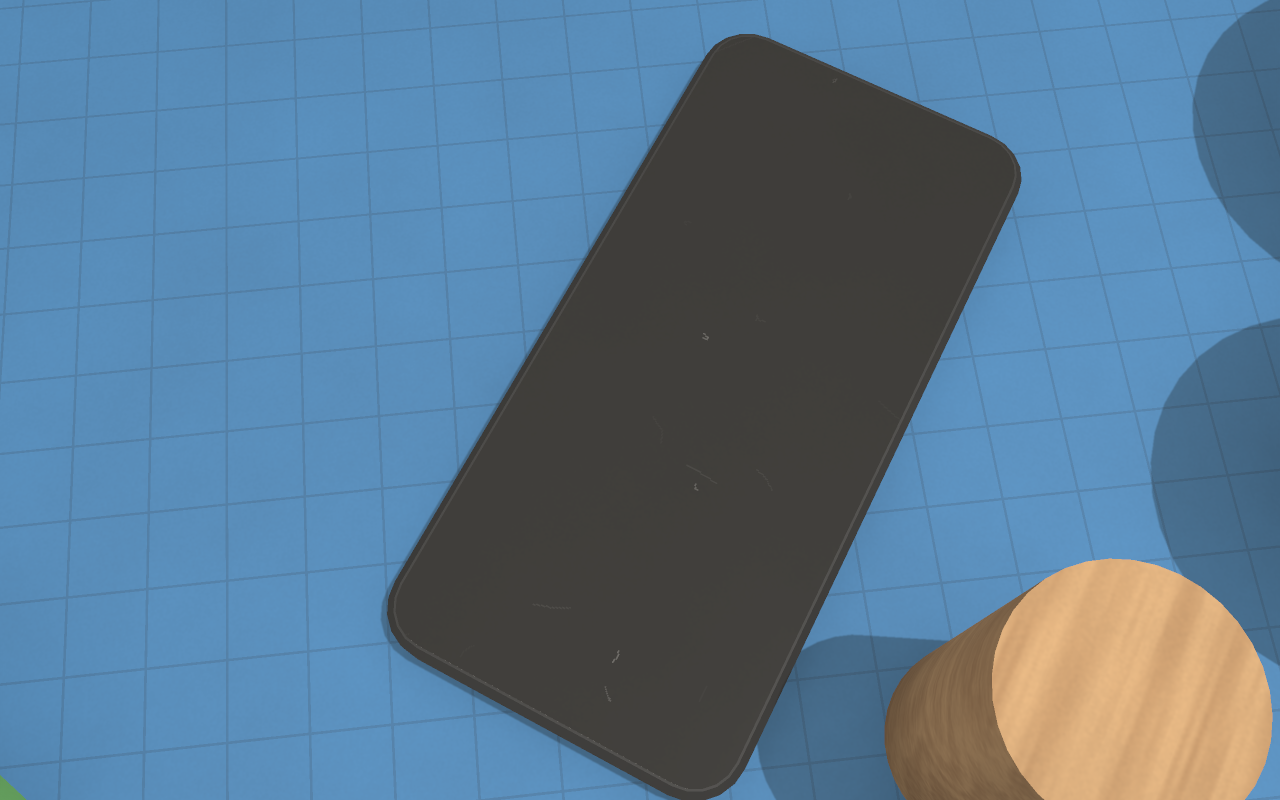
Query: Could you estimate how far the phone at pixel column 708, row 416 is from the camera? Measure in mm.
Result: roughly 261 millimetres
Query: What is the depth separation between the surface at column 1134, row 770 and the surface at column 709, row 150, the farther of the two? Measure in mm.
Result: roughly 111 millimetres
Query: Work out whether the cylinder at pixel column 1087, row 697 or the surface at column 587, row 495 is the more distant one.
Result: the surface at column 587, row 495
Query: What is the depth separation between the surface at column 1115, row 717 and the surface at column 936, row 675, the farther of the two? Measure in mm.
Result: roughly 39 millimetres
